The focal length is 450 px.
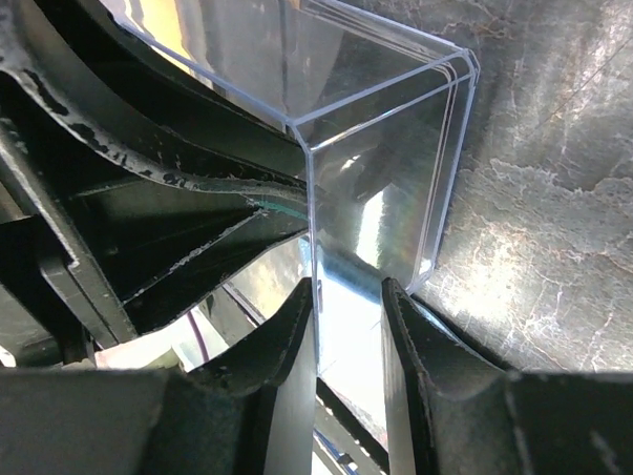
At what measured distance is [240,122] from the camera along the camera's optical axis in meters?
0.150

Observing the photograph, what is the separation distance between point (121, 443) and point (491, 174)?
125mm

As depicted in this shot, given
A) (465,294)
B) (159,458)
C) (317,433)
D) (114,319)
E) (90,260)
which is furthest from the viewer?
(317,433)

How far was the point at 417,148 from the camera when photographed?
143 mm

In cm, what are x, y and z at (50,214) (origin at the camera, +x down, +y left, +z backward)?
(-0.4, 5.1, -9.2)

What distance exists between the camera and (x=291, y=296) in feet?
0.411

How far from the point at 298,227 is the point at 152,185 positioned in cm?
5.8

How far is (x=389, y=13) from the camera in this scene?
0.136 metres

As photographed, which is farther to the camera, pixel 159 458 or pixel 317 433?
pixel 317 433

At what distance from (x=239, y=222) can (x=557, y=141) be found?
9.4cm

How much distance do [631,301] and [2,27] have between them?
14.6 cm

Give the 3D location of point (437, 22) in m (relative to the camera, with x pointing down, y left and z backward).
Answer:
(-0.060, -0.034, -0.124)

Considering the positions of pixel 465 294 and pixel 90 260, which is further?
pixel 465 294

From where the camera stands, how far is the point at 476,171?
13.7 centimetres

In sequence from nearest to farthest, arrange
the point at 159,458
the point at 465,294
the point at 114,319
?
the point at 159,458, the point at 114,319, the point at 465,294

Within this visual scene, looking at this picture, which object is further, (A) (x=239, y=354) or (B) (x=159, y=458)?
(A) (x=239, y=354)

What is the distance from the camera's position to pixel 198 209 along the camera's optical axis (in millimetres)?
134

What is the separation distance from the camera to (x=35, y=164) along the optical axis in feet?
0.288

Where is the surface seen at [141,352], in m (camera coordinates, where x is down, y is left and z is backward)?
(0.244, 0.370, -0.998)

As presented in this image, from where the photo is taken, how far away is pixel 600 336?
12.7 centimetres

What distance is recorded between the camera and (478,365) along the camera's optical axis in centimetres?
7.8

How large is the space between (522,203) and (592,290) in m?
0.032
